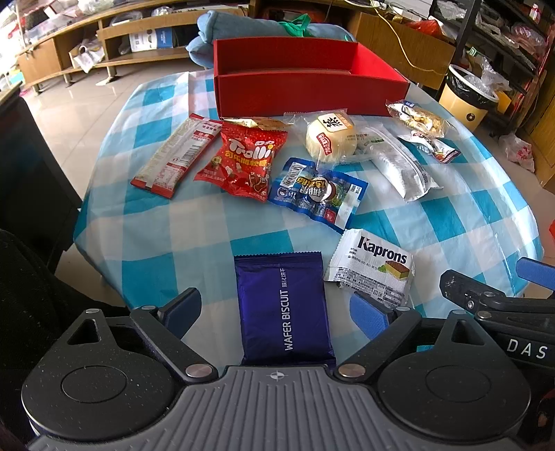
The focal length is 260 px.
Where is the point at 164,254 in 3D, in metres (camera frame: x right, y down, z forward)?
(-0.107, 0.019, 0.230)

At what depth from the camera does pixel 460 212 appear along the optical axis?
0.916 ft

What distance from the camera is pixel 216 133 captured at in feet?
0.974

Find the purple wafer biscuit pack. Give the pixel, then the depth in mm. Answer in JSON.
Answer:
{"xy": [283, 305], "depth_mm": 206}

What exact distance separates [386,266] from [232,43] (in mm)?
433

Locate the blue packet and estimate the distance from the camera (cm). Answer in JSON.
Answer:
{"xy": [319, 194], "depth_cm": 25.2}

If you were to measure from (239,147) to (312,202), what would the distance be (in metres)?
0.103

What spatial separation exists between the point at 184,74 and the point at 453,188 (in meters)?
0.491

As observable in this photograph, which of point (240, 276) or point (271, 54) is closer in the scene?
point (240, 276)

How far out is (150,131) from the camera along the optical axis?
1.027ft

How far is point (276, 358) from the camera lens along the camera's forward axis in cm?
18.5

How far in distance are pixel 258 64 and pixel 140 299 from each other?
43.6 cm

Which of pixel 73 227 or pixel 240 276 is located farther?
pixel 73 227

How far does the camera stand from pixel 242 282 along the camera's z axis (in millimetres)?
216

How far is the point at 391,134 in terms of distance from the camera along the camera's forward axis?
0.337m

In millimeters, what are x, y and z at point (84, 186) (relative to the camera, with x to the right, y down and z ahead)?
(-546, -134, 577)

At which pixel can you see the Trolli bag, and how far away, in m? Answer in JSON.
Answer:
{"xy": [243, 160], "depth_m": 0.267}

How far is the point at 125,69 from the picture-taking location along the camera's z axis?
0.968 m

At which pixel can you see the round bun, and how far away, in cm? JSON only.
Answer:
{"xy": [330, 139], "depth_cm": 25.7}

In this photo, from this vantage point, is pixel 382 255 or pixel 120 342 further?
pixel 382 255

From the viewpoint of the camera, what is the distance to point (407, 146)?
0.326 m
